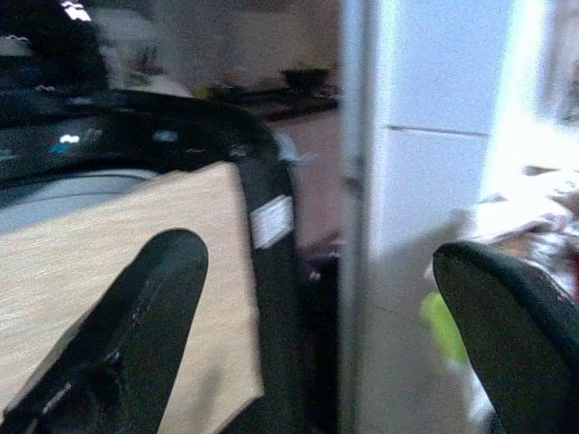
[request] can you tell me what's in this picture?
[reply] it's a blurry indoor shot with two dark gripper fingers in front, a pale flat panel and a curved black object on the left, and a tall white surface with some clutter on the right.
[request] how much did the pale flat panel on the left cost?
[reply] i can't tell its price from a photo.
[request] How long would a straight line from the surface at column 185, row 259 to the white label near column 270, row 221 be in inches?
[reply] 14.5 in
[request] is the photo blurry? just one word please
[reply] yes
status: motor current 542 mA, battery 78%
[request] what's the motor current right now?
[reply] 542 mA
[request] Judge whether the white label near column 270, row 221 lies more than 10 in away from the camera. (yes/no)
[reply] Yes
